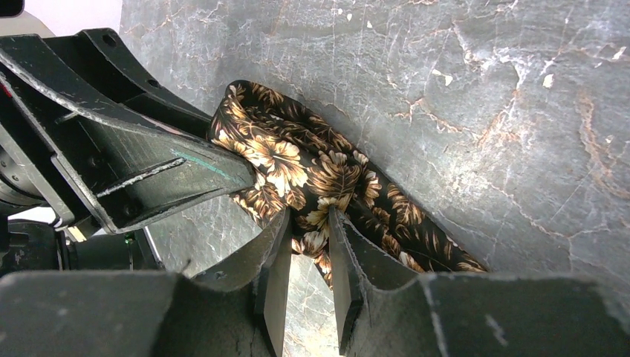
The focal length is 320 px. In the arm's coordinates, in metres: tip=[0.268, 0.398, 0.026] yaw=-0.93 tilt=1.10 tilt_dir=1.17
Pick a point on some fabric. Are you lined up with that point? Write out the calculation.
Fabric: at (316, 174)
Where the gripper would land if lowered straight down: (309, 215)
Offset right in the picture ≈ 0.013 m
Offset up in the picture ≈ 0.019 m
Picture right, in the arm's axes = (cos(yaw), sin(yaw)) = (cos(-0.93), sin(-0.93)) = (0.598, -0.802)
Picture up, in the arm's axes = (-sin(yaw), cos(yaw)) = (0.802, 0.598)
Move = offset right × picture right + offset up × picture up = 0.013 × (0.598, -0.802) + 0.019 × (0.802, 0.598) = (0.023, 0.001) m
Goal = tip + move = (0.268, 0.398) + (0.023, 0.001) = (0.291, 0.399) m
Distance to move = √(0.023² + 0.001²) = 0.023 m
Lined up (within 0.02 m)? 0.023 ≥ 0.02, so no
